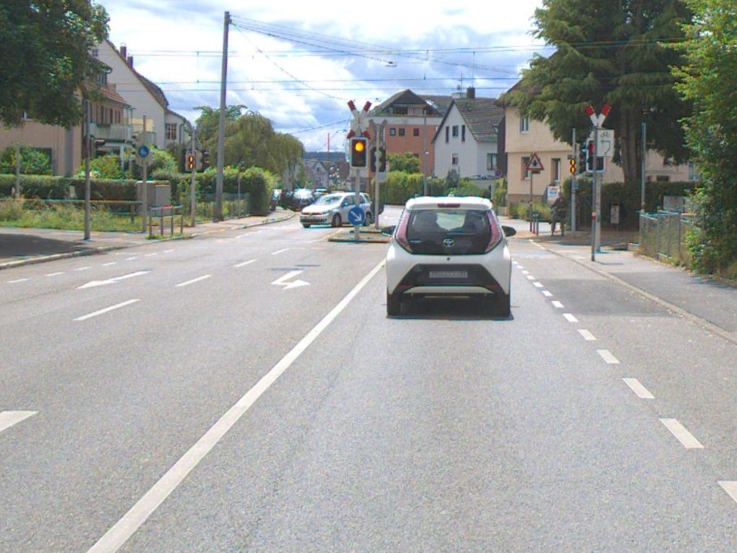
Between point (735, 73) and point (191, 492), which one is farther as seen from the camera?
point (735, 73)

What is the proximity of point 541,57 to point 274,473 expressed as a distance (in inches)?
1821

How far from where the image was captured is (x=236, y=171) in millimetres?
80531

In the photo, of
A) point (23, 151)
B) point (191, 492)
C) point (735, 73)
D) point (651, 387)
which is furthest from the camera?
point (23, 151)

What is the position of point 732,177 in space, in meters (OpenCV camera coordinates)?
(6.96, -1.80, 24.44)

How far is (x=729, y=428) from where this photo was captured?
28.2 feet

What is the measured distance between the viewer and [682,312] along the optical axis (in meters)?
17.2

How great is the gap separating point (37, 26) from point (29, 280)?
46.3 ft

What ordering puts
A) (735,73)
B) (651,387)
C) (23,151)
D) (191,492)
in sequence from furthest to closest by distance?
(23,151) → (735,73) → (651,387) → (191,492)

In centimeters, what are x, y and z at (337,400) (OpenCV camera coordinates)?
(-22, 87, 969)

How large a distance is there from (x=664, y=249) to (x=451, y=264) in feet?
49.5

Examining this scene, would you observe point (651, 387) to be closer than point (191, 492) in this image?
No

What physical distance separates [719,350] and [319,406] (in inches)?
202

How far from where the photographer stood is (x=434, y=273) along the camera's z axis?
53.3 ft

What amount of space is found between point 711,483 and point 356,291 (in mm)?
14019

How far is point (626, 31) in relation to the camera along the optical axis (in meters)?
51.3

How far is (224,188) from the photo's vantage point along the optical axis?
3147 inches

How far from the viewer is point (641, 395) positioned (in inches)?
400

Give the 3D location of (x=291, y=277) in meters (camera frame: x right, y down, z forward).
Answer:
(-1.39, 0.01, 23.97)

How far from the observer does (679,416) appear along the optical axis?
9120mm

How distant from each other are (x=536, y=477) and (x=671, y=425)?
184 cm

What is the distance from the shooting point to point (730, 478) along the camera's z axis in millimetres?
7193
